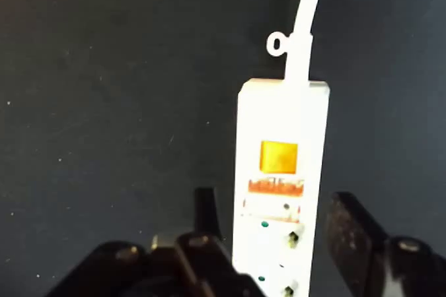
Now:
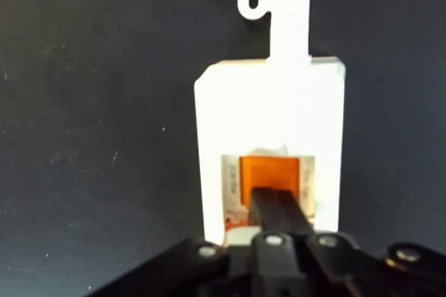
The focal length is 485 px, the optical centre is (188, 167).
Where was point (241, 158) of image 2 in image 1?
[263, 142]
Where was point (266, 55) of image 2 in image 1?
[282, 78]
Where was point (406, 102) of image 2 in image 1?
[368, 116]
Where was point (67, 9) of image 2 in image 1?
[151, 38]
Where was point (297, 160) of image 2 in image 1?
[296, 144]
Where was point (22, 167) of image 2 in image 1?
[103, 142]
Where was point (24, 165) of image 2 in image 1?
[104, 141]
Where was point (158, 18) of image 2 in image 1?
[213, 49]
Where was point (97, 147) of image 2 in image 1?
[160, 131]
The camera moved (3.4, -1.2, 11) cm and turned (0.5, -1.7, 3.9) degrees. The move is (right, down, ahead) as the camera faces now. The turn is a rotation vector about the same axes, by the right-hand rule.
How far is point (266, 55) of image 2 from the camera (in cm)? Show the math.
In image 1: (282, 78)
Lens distortion: small
Without the rotation = (282, 78) rotated by (-0.5, 1.7, -3.9) degrees = (291, 75)
Disparity in x = 291 − 266 = 25 px
Pixels from centre = 291 − 188 = 103 px
Depth = (focal length × move right − pixels from centre × move ahead) / disparity = (485 × 3.4 − 103 × 11) / 25 = (1649 − 1133) / 25 = 516 / 25 = 20.6 cm
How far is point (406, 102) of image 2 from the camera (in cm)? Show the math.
In image 1: (368, 116)
Lens distortion: small
Without the rotation = (368, 116) rotated by (-0.5, 1.7, -3.9) degrees = (381, 107)
Disparity in x = 381 − 406 = -25 px
Pixels from centre = 381 − 188 = 193 px
Depth = (focal length × move right − pixels from centre × move ahead) / disparity = (485 × 3.4 − 193 × 11) / (-25) = (1649 − 2123) / (-25) = -474 / (-25) = 19.0 cm
